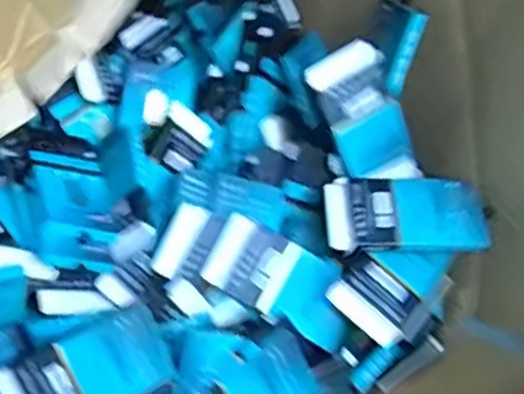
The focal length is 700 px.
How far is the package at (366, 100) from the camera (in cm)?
73.5
